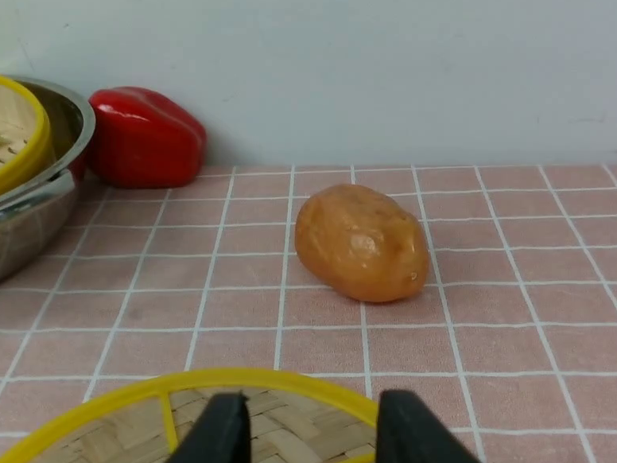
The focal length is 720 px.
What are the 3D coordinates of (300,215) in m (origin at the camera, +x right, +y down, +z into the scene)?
(-0.005, -0.009, 0.420)

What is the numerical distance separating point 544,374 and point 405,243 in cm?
9.2

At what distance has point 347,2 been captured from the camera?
538mm

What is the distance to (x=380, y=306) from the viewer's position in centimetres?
40.3

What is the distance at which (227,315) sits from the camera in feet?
1.313

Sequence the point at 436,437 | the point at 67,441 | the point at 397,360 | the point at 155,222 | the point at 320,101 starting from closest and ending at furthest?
the point at 436,437 < the point at 67,441 < the point at 397,360 < the point at 155,222 < the point at 320,101

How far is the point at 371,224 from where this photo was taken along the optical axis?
0.370 meters

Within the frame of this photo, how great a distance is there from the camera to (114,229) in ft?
1.638

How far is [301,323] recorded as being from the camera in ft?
1.283

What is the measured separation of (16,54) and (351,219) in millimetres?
338

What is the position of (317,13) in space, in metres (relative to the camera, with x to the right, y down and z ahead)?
(0.007, -0.162, 0.542)

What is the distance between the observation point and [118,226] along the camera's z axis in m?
0.504

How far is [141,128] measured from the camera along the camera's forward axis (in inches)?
20.88

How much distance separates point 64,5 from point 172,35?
82 millimetres

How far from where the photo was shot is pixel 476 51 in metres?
0.555

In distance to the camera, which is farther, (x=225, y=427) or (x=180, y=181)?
(x=180, y=181)

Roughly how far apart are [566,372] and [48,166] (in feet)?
1.099

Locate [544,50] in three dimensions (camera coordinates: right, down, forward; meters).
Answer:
(0.177, -0.135, 0.554)

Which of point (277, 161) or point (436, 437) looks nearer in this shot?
point (436, 437)

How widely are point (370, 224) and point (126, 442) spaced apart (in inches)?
6.30

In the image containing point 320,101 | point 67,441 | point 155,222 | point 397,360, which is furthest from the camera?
point 320,101

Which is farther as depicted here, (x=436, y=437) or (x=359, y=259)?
(x=359, y=259)

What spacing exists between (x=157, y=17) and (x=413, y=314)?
30.7cm
